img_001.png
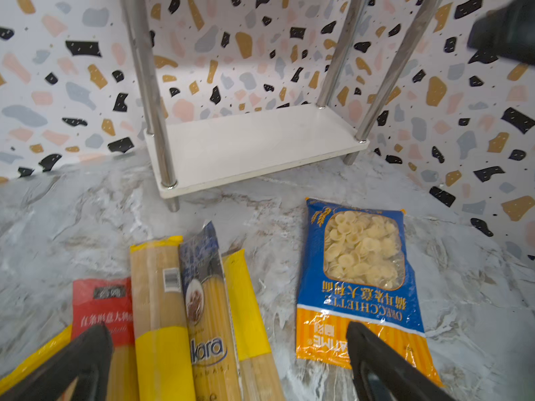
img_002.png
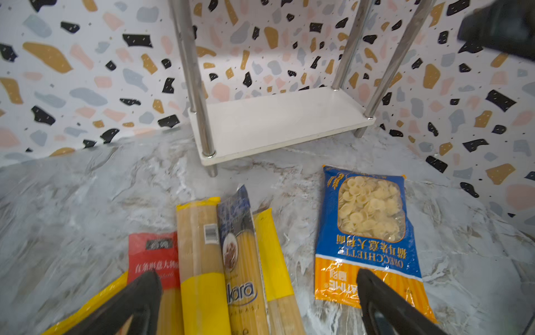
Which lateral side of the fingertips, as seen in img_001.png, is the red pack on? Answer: left
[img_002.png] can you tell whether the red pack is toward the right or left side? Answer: left
